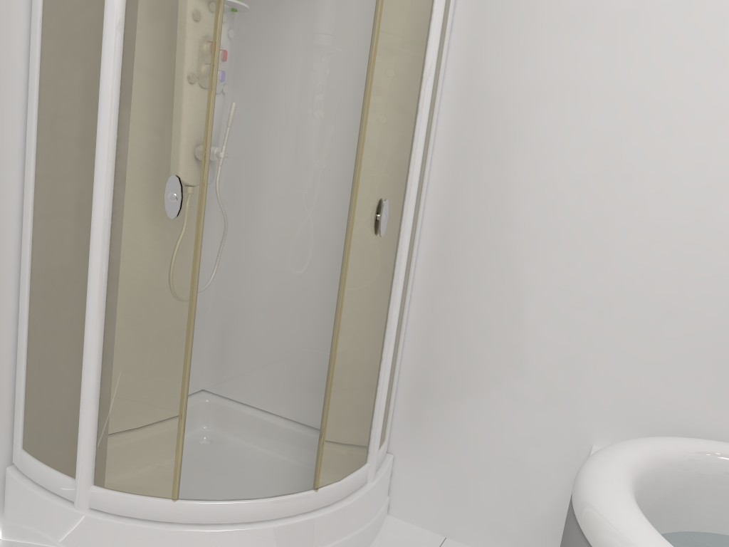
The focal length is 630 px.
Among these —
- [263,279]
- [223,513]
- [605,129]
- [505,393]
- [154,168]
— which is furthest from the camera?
[263,279]

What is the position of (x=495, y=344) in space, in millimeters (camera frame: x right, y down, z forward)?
(439, 237, 2108)

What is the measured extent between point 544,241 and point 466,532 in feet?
3.46

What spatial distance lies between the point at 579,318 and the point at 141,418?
1.33 m

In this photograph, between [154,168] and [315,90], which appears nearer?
[154,168]

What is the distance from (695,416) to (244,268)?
1652mm

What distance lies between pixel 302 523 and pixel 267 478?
0.48m

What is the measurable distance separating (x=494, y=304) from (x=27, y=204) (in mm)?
1438

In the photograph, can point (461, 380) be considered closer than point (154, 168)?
No

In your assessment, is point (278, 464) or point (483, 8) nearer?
point (483, 8)

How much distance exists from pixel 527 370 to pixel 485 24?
1123 mm

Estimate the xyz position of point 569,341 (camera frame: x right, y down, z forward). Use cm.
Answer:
(65, 22, 200)

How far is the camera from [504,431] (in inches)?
83.6

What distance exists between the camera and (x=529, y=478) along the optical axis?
6.89ft

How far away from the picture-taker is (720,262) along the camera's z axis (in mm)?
1800

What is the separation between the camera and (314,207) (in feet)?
7.69

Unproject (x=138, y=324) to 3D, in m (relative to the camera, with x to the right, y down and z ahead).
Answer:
(-0.58, 0.13, 1.63)

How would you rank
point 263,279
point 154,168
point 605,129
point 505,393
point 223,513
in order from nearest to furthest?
point 154,168
point 223,513
point 605,129
point 505,393
point 263,279

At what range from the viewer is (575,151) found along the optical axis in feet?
6.37

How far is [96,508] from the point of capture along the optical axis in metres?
1.72

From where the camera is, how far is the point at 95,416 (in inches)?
66.4

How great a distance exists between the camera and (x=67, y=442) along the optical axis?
1.74m

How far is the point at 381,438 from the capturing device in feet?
7.15
